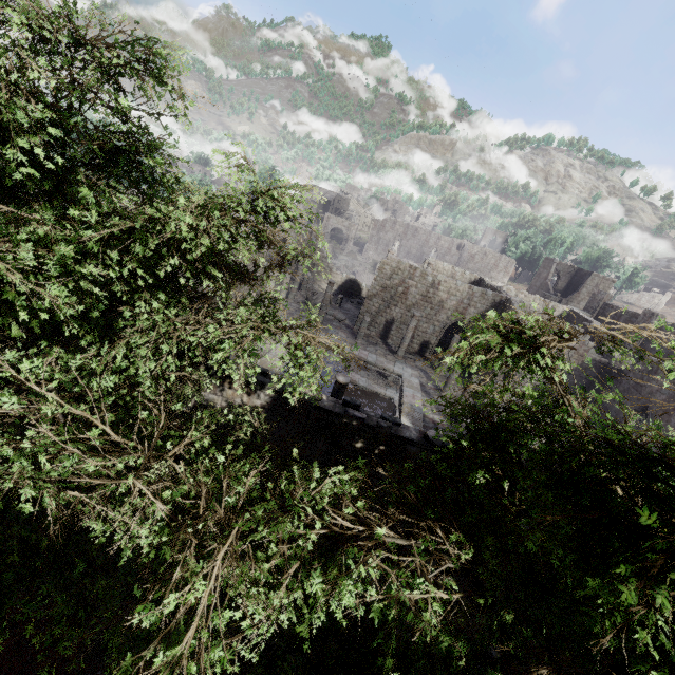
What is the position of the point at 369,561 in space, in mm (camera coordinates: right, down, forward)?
(342, 2383, 3607)

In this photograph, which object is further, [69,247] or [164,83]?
[164,83]

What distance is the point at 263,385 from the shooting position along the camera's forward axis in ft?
32.8

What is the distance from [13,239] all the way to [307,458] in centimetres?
943

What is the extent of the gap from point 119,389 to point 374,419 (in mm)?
6637

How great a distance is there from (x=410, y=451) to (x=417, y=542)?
20.1 feet

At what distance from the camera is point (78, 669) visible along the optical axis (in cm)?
833

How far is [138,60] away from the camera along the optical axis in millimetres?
4806

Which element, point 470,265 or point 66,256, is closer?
point 66,256

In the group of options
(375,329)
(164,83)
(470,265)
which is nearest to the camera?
(164,83)

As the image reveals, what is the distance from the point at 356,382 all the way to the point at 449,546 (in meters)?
17.9

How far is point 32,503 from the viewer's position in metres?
3.77

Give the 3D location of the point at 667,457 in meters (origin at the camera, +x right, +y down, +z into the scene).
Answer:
(2.59, 0.94, 2.65)

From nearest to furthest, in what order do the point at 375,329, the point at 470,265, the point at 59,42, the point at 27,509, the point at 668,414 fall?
the point at 27,509
the point at 59,42
the point at 668,414
the point at 375,329
the point at 470,265

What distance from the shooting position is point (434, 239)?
71.7 meters

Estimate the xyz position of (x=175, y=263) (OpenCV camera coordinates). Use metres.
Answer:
(-2.67, -1.23, 5.60)

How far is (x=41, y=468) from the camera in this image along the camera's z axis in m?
3.97

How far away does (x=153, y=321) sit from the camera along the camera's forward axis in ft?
21.9

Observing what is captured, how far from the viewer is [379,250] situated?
248ft

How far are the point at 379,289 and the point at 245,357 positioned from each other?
22.8m

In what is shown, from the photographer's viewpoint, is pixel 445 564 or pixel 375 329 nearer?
pixel 445 564

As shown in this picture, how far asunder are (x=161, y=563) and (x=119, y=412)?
232 centimetres

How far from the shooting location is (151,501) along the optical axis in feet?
14.7
